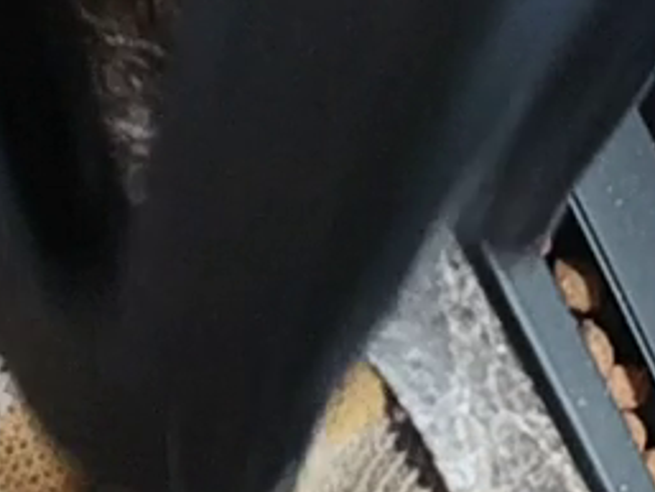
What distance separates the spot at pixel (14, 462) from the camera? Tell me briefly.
Its depth is about 0.080 m.
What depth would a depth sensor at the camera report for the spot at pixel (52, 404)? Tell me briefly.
0.081 m from the camera.
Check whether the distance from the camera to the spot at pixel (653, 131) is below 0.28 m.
yes
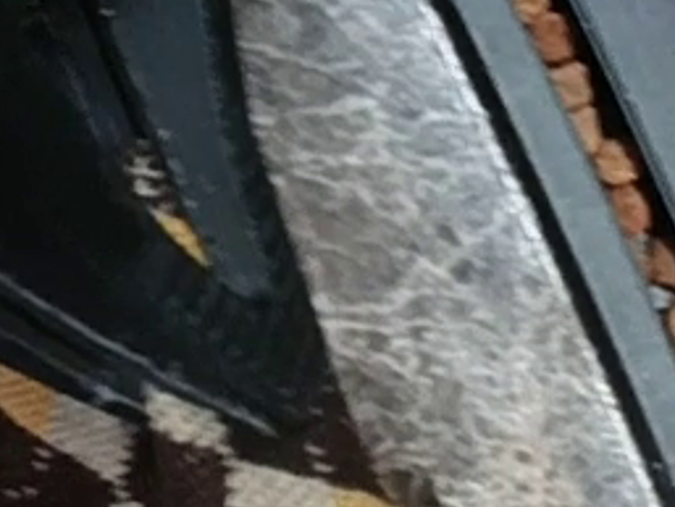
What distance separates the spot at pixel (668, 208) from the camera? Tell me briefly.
Its depth is about 0.132 m.
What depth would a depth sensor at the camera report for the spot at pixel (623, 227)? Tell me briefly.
0.137 m from the camera.
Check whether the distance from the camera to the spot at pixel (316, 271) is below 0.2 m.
yes
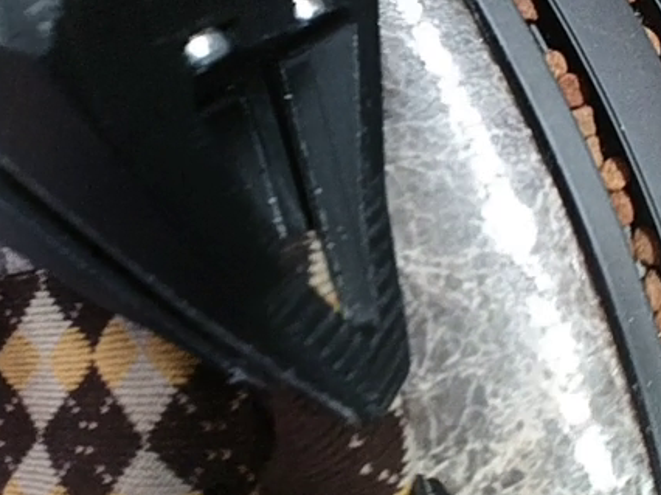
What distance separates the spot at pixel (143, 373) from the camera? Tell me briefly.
Its depth is about 0.100 m.
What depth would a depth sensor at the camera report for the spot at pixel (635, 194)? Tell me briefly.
0.107 m from the camera.
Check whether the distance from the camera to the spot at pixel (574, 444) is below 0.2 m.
yes
